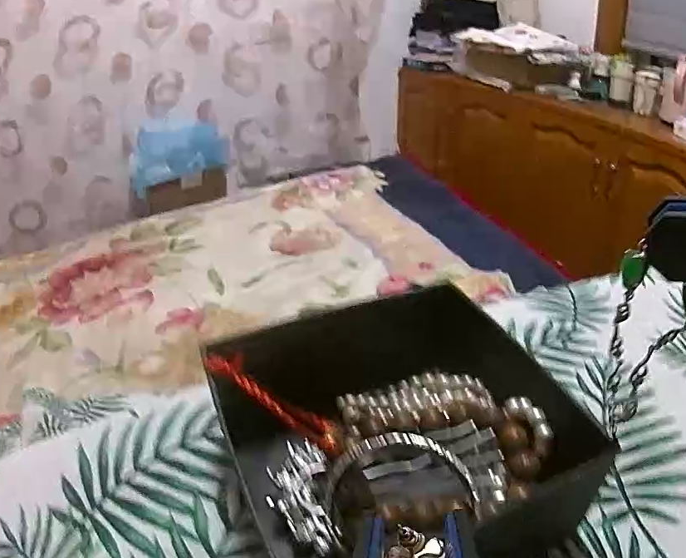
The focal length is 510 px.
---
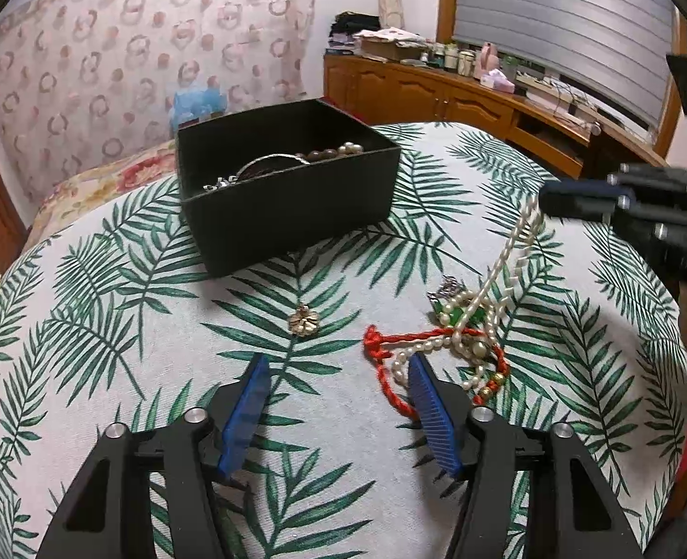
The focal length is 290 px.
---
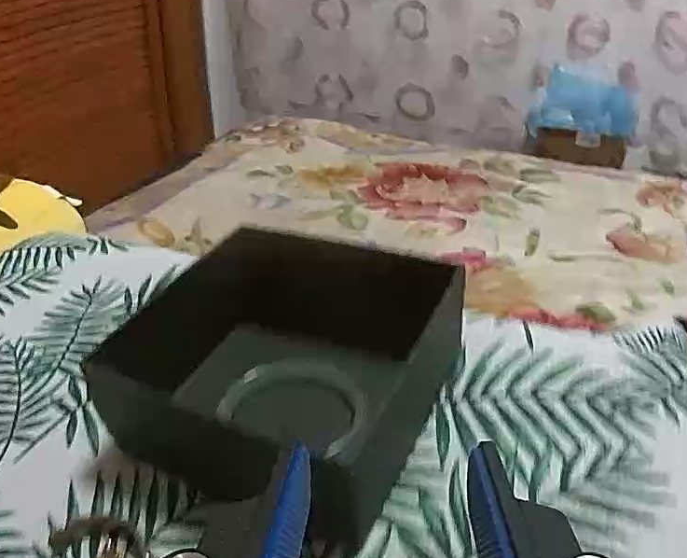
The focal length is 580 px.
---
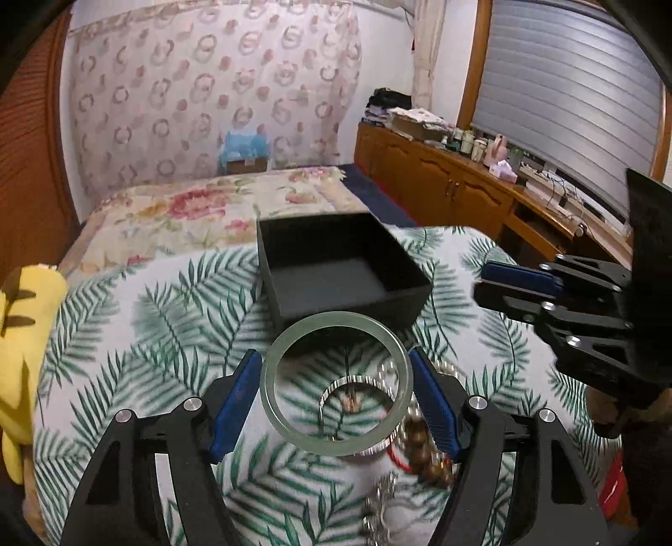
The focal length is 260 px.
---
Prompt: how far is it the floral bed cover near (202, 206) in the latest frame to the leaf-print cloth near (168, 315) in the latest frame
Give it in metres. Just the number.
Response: 0.90

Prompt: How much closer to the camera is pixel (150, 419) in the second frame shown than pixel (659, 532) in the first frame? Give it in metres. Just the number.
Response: 0.07

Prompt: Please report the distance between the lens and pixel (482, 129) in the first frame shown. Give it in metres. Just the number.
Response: 1.79

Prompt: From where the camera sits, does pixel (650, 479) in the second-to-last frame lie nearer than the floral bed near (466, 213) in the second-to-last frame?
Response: Yes.

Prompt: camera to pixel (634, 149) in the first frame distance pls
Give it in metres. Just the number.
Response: 1.24

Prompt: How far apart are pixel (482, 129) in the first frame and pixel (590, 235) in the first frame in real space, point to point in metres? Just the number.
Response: 0.60

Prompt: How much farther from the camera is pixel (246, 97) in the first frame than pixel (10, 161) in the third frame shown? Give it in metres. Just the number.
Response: 1.00

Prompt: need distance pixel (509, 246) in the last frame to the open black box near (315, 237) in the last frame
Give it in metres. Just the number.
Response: 1.42

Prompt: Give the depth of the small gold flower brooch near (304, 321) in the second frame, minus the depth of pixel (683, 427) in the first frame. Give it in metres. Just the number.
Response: -0.09

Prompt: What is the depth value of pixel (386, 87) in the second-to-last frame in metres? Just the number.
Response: 2.11

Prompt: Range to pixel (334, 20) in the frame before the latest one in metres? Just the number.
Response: 2.06

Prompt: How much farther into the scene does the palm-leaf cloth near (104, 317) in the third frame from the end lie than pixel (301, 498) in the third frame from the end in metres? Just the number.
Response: 0.05

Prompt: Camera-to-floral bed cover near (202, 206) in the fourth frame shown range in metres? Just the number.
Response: 0.94

